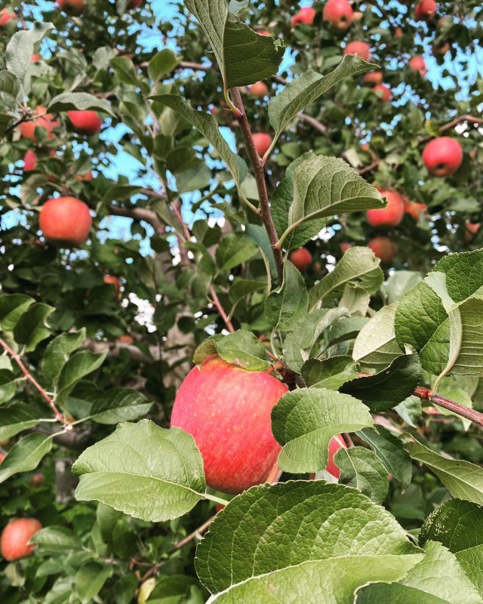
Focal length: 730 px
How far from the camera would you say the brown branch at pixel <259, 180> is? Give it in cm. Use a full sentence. The range from the camera to the brown branch at pixel <259, 180> is 42.8 centimeters.
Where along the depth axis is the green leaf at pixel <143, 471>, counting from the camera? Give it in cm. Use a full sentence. From the lens, the green leaf at pixel <143, 471> is about 37.9 centimeters away.
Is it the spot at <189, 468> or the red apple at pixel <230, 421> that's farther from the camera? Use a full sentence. Measured from the camera, the farther of the spot at <189, 468> and the red apple at pixel <230, 421> is the red apple at pixel <230, 421>.
